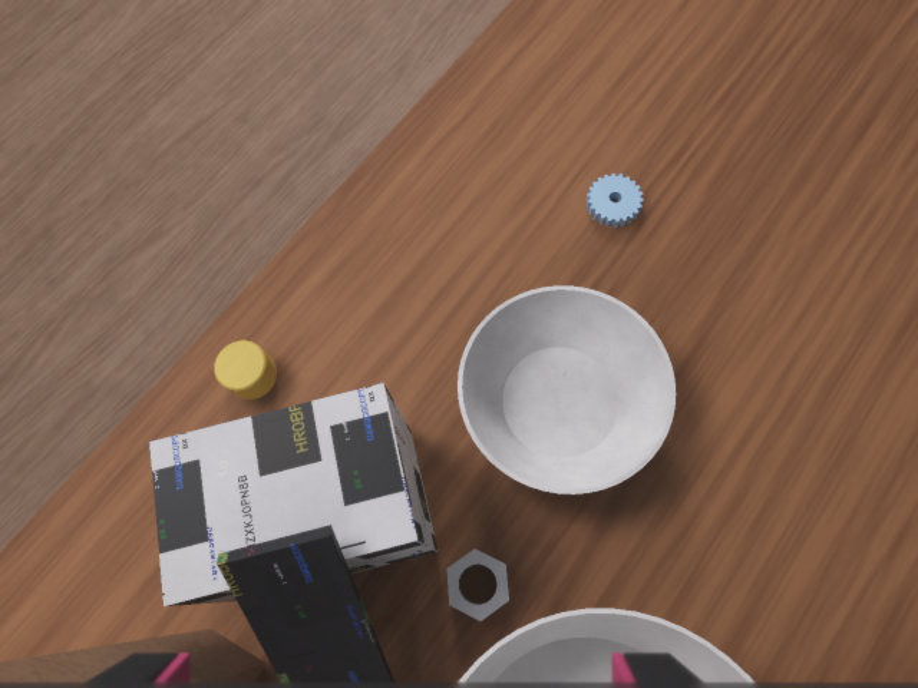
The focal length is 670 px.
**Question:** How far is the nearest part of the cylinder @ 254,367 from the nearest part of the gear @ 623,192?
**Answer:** 9.0in

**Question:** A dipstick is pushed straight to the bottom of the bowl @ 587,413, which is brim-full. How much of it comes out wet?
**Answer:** 1.4in

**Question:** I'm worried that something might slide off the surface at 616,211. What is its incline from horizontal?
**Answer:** 1°

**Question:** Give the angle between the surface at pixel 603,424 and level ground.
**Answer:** 1°

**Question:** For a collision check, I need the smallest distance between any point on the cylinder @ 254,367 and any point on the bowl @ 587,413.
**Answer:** 4.7in

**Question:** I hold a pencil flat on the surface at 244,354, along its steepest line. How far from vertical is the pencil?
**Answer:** 90°

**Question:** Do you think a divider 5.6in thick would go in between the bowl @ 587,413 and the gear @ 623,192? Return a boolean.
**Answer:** False

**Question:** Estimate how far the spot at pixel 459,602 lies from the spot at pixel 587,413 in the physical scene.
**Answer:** 5.2in

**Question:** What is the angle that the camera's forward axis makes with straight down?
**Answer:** 20°

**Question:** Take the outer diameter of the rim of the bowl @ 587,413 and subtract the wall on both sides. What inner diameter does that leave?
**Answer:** 4.5in

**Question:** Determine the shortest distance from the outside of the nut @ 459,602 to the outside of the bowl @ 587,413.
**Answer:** 1.8in

